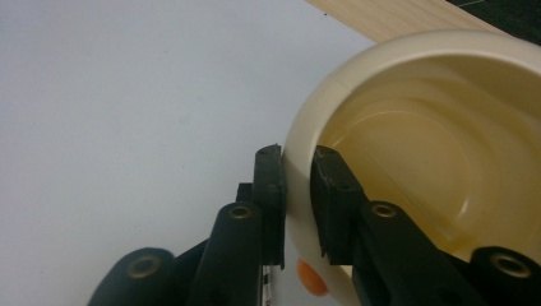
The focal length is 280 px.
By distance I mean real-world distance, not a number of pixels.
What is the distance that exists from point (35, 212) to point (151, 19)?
0.568 ft

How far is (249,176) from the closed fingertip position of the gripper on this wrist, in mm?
80

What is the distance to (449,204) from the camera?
0.505 feet

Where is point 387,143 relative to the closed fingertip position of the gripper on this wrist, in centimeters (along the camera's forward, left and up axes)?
(4.9, -6.0, 1.4)

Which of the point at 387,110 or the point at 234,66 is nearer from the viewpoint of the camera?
the point at 387,110

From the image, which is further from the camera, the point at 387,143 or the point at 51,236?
the point at 51,236

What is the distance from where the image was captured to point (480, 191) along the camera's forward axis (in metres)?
0.144

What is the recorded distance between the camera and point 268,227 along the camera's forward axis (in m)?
0.077

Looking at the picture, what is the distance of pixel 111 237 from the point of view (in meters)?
0.181

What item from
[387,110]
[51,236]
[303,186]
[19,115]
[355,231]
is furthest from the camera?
[19,115]

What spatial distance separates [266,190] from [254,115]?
0.131 metres

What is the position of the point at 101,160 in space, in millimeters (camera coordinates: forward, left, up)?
(199, 121, -5)

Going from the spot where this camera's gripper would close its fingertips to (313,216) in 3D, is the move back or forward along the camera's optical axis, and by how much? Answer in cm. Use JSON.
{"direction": "back", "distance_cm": 2.0}

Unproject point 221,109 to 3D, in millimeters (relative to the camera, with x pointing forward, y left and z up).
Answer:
(206, 36, 33)

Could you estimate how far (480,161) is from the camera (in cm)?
14.2

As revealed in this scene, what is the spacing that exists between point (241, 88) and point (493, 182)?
0.165 meters

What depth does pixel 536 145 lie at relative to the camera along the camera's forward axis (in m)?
0.113

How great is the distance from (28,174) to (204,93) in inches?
5.49

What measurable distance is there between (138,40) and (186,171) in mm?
125

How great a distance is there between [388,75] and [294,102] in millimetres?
104

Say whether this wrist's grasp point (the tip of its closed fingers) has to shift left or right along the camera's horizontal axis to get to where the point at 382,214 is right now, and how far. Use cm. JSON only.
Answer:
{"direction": "right", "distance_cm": 1.9}

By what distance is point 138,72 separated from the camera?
0.221 metres

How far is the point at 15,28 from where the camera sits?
0.241 m

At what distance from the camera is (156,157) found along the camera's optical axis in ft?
0.646

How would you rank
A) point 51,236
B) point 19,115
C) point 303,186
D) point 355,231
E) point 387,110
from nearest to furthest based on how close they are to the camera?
point 355,231 → point 303,186 → point 387,110 → point 51,236 → point 19,115

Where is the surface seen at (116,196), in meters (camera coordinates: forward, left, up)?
(0.190, 0.105, -0.030)

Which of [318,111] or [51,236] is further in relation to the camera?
[51,236]
